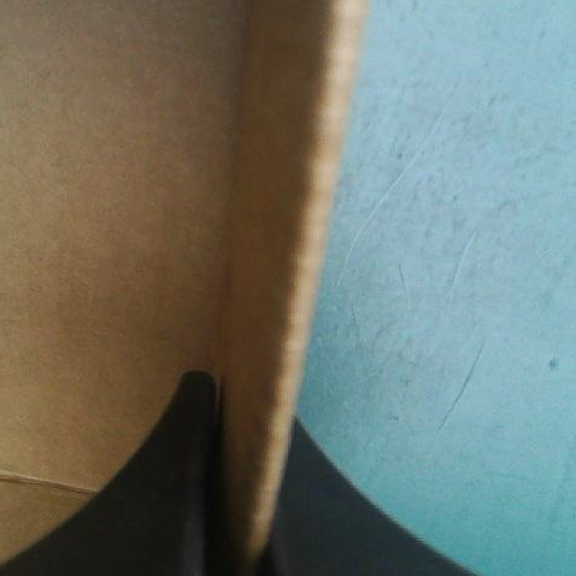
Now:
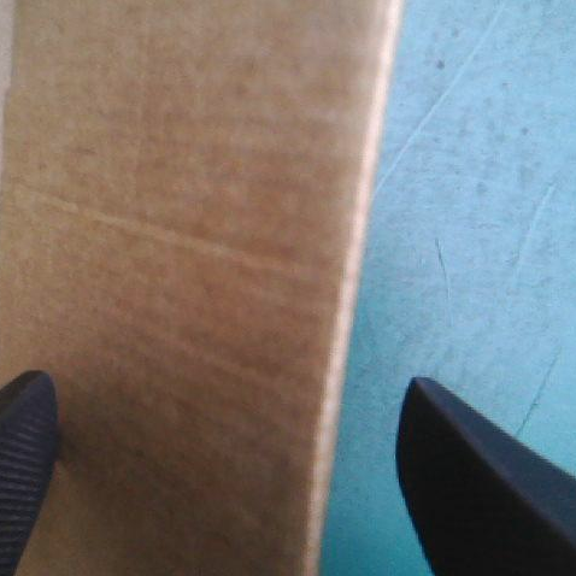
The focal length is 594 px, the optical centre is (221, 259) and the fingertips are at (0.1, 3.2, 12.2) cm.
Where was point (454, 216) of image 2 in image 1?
[411, 250]
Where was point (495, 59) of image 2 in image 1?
[435, 154]
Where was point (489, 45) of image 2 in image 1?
[431, 145]
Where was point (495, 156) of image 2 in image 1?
[437, 213]
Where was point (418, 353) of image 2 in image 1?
[388, 340]
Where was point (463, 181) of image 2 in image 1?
[416, 228]
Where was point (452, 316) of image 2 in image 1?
[410, 316]
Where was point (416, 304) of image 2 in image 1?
[386, 307]
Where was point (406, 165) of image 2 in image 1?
[378, 217]
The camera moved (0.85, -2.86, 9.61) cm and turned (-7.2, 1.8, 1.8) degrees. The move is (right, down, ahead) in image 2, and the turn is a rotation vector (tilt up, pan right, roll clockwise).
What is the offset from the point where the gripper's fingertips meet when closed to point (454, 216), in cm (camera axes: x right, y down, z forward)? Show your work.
In image 1: (411, 250)
Lens distortion: small
Without the rotation = (411, 250) rotated by (7.2, -1.8, -1.8) degrees = (391, 170)
Disparity in x = 391 - 454 = -63 px
Pixels from centre = 391 - 221 = 170 px
Depth = (focal length × move right - pixels from centre × move ahead) / disparity = (594 × 0.85 - 170 × 9.61) / (-63) = (504.9 - 1633.7) / (-63) = -1128.8 / (-63) = 17.9 cm
Right of the camera = (x - centre x) × depth / focal length = (454 - 221) × 17.9 / 594 = 7.0 cm
Down from the camera = (y - centre y) × depth / focal length = (216 - 259) × 17.9 / 594 = -1.3 cm
From the fingertips = (right, down, depth) - fingertips = (7.0, -1.3, 17.9) - (0.1, 3.2, 12.2) = (6.9, -4.5, 5.7) cm
Between the fingers? no
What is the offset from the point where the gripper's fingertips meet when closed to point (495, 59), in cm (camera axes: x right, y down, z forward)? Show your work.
In image 1: (435, 154)
Lens distortion: small
Without the rotation = (435, 154) rotated by (7.2, -1.8, -1.8) degrees = (416, 70)
Disparity in x = 416 - 495 = -79 px
Pixels from centre = 416 - 221 = 195 px
Depth = (focal length × move right - pixels from centre × move ahead) / disparity = (594 × 0.85 - 195 × 9.61) / (-79) = (504.9 - 1873.95) / (-79) = -1369.05 / (-79) = 17.3 cm
Right of the camera = (x - centre x) × depth / focal length = (495 - 221) × 17.3 / 594 = 8.0 cm
Down from the camera = (y - centre y) × depth / focal length = (59 - 259) × 17.3 / 594 = -5.8 cm
From the fingertips = (right, down, depth) - fingertips = (8.0, -5.8, 17.3) - (0.1, 3.2, 12.2) = (7.9, -9.0, 5.1) cm
Between the fingers? no
